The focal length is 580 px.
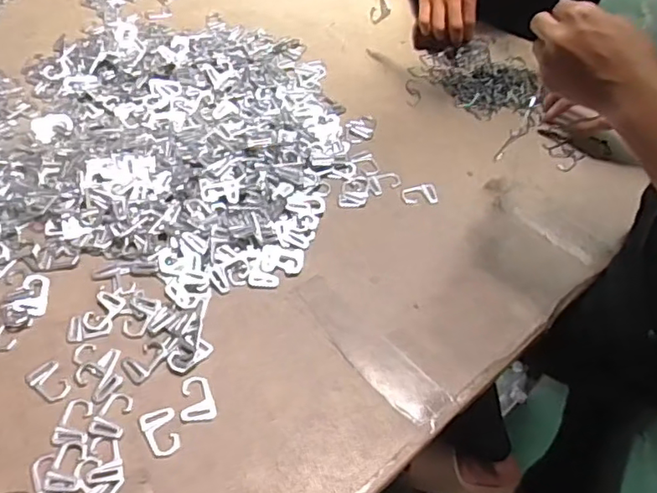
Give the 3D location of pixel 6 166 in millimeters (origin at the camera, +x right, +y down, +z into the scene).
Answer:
(-380, -95, 661)

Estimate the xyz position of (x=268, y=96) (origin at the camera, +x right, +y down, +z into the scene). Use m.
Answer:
(-0.080, -0.199, 0.767)

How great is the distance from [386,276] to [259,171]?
0.192 metres

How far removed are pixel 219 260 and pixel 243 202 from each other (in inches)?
2.98

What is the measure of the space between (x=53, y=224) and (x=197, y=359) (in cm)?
23.6

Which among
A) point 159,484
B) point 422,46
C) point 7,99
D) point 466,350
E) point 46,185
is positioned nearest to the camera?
point 159,484

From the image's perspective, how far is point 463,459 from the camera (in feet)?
3.576

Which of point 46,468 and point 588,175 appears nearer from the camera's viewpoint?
point 46,468

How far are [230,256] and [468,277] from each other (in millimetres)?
249

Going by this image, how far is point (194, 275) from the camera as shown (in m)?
0.589

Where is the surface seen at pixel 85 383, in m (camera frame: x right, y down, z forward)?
(-0.222, 0.125, 0.515)

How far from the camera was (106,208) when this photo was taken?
2.050ft

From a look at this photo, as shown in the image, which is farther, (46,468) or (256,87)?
(256,87)

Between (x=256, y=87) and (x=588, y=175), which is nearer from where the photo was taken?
(x=588, y=175)

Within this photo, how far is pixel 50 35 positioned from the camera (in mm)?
868

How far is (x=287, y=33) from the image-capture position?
90.1 cm

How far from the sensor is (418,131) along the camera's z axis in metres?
0.765

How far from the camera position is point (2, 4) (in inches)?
36.30

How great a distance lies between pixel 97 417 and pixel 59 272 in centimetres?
16.9

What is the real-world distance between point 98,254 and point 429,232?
362mm

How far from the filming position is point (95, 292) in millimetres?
575

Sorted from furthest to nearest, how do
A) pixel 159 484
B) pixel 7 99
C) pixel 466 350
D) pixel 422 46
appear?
pixel 422 46, pixel 7 99, pixel 466 350, pixel 159 484

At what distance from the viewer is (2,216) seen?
622mm
